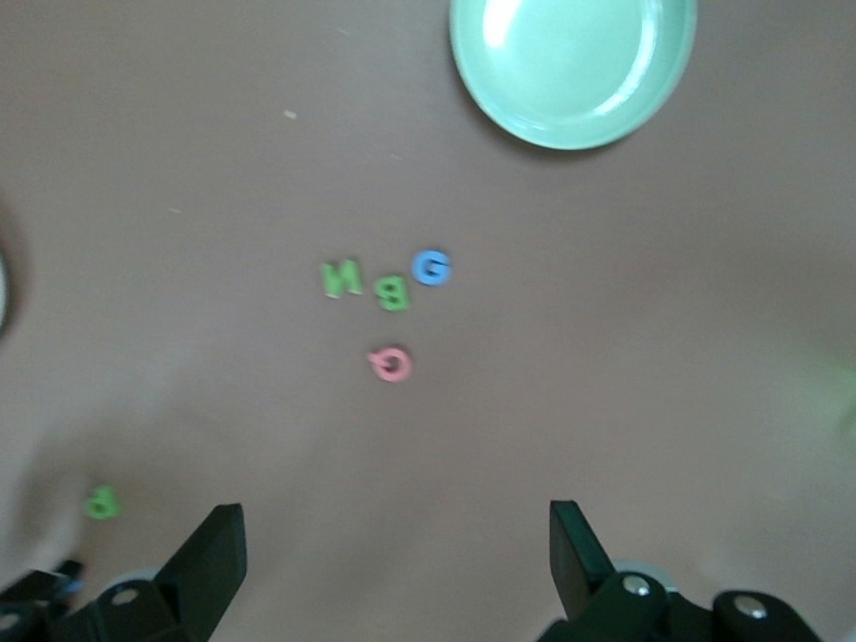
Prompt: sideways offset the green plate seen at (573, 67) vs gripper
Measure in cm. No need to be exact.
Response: right: 14 cm

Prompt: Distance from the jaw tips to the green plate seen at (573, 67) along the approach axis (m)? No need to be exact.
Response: 0.31 m

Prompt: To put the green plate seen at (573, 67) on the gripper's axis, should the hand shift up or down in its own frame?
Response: up

